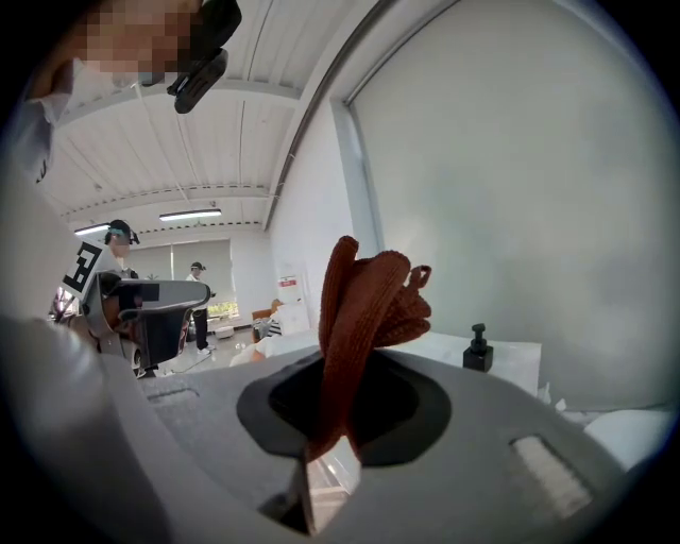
What is the distance between the camera and the cloth at (x=361, y=309)? Around 8.0 cm.
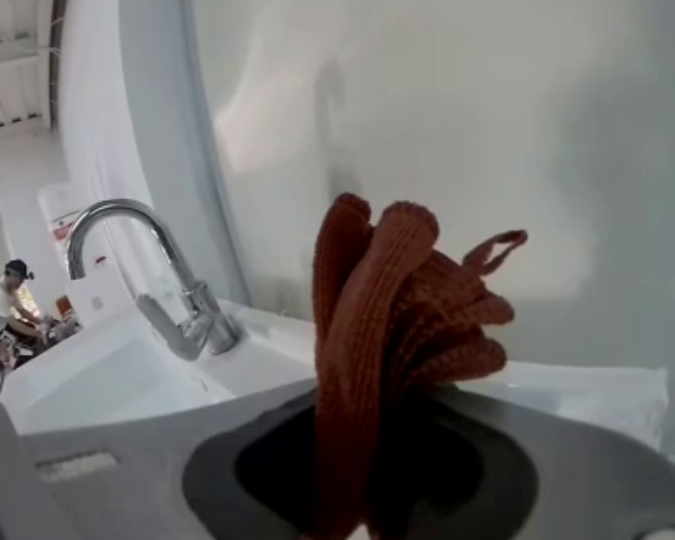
What is the distance between the camera and the spot at (x=145, y=194)? Around 54.5 cm.
